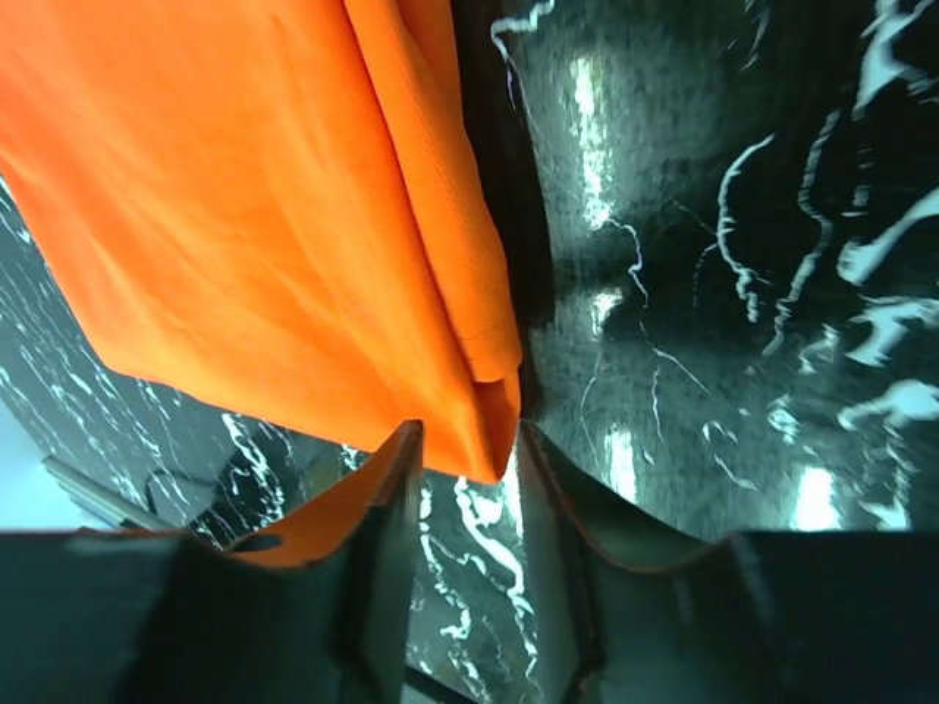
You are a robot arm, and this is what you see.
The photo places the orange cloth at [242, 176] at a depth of 162 millimetres.
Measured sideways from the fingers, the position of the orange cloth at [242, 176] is 64 millimetres to the left.
